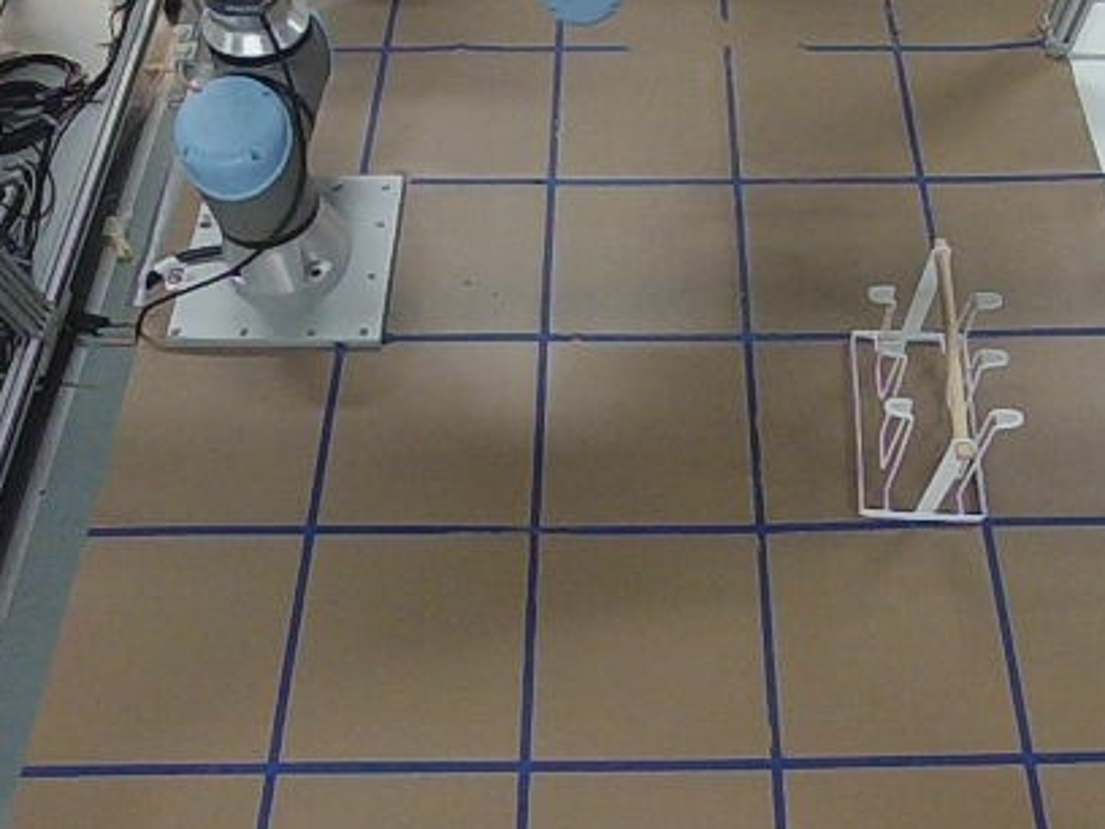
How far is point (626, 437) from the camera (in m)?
1.116
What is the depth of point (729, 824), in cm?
91.7
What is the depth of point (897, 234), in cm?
125.1
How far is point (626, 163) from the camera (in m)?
1.311
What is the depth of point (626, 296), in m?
1.210
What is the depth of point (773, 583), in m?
1.028
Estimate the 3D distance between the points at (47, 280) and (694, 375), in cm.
154.9
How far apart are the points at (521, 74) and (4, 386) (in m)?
1.244
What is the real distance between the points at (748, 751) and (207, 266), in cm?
83.5
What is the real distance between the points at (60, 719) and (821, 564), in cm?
76.6
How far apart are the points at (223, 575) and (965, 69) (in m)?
1.150
